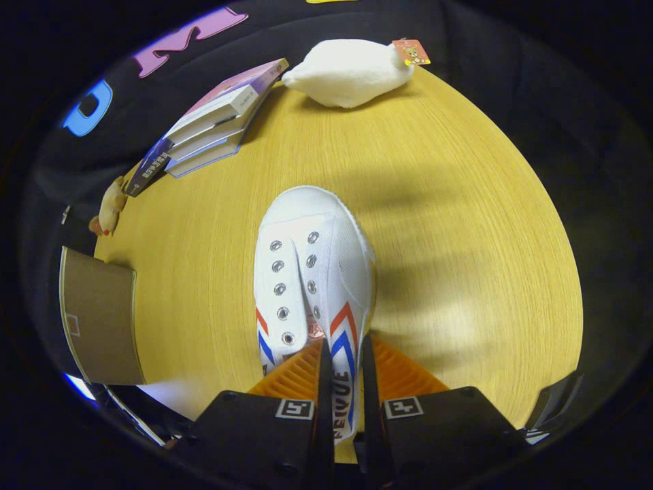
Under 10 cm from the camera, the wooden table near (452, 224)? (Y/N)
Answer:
N
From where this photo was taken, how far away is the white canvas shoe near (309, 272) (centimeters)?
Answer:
approximately 13.8 cm
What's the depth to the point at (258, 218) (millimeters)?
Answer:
approximately 234 mm
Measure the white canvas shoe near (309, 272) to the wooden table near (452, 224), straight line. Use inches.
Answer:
approximately 4.9 in
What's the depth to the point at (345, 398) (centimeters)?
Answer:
approximately 10.5 cm
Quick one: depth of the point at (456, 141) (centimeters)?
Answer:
approximately 19.8 cm
